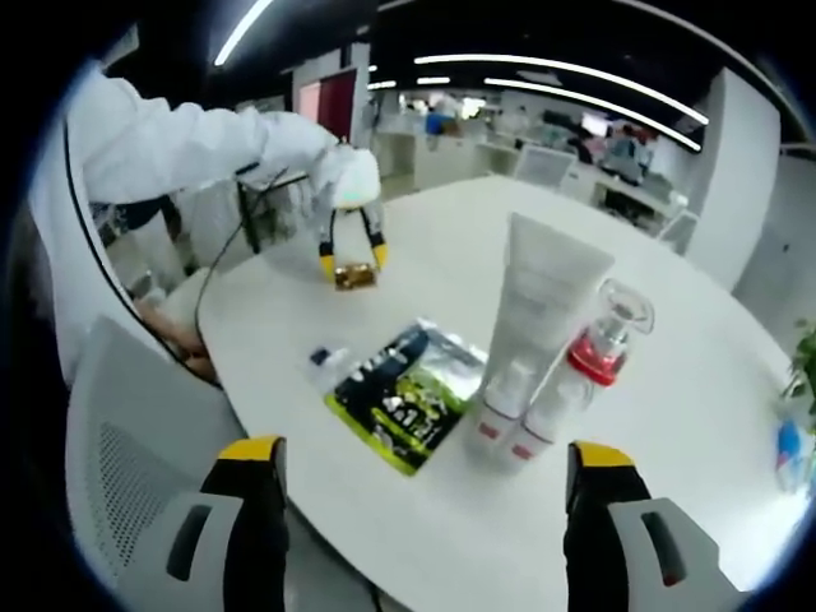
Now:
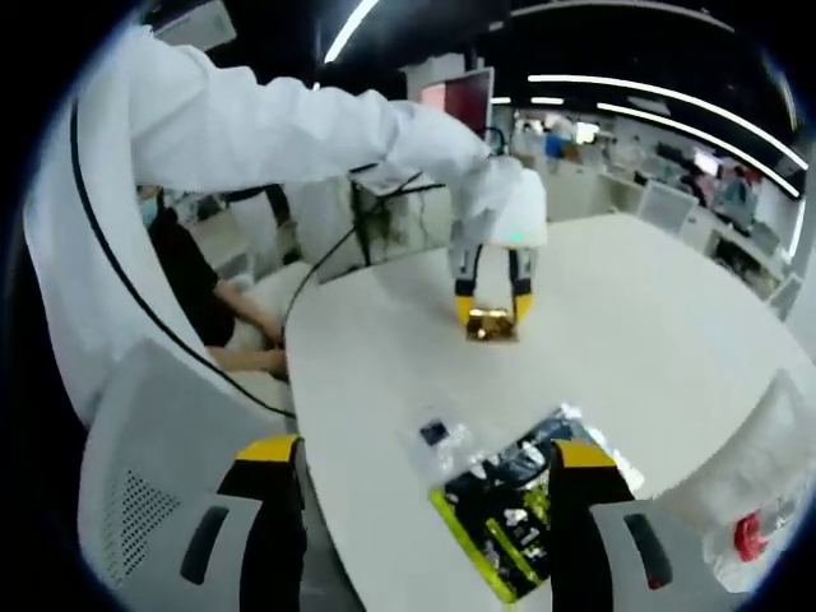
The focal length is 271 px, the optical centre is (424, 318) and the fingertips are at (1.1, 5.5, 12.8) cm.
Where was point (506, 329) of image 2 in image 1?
[369, 278]
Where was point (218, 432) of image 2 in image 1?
[166, 390]
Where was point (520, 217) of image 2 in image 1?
[356, 184]
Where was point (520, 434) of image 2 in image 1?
[386, 343]
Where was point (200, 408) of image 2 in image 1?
[152, 371]
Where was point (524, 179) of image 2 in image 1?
[359, 157]
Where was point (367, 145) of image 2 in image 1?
[247, 150]
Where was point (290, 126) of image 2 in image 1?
[191, 143]
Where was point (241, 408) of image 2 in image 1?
[179, 374]
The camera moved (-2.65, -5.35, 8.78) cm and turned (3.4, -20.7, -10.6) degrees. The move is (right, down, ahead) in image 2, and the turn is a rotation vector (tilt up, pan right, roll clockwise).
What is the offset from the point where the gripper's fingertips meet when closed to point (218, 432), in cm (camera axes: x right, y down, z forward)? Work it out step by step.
In image 1: (166, 390)
Lens distortion: too large to triangulate
Estimated depth ≈ 15.9 cm
Right of the camera ≈ -16.9 cm
Down from the camera ≈ 9.4 cm
From the fingertips = (right, down, depth) − fingertips = (-16.9, 9.4, 15.9) − (1.1, 5.5, 12.8) = (-18.0, 3.9, 3.1) cm
Would the fingertips close on that exact spot? no
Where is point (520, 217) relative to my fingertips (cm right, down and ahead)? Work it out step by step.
In image 1: (356, 184)
Lens distortion: too large to triangulate
Estimated depth ≈ 18.9 cm
Right of the camera ≈ 7.4 cm
Down from the camera ≈ -7.8 cm
From the fingertips = (right, down, depth) − fingertips = (7.4, -7.8, 18.9) − (1.1, 5.5, 12.8) = (6.3, -13.3, 6.1) cm
Would the fingertips close on that exact spot? no
